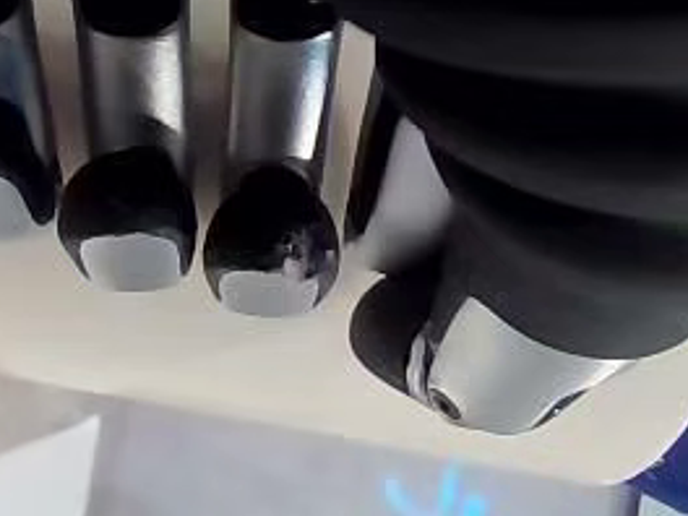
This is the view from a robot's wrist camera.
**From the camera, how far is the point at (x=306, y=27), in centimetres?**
I'd say 10.7cm.

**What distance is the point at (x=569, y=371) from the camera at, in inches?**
3.7in.

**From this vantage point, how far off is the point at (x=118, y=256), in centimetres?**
10.9cm.

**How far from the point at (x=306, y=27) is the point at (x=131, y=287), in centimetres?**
Best guess: 4.4cm.

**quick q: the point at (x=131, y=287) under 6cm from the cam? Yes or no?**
No.

